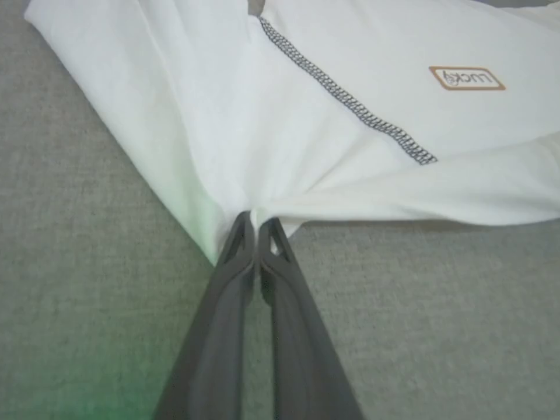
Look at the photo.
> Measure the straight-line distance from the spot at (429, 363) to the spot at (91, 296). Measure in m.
Best guess: 0.129 meters.
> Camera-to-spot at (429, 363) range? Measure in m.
Maybe 0.114 meters.
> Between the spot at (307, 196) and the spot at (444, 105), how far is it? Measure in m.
Approximately 0.119 meters.
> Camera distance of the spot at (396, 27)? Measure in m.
Around 0.208 meters.
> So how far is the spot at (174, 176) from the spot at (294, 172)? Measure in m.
They're about 0.055 meters apart.
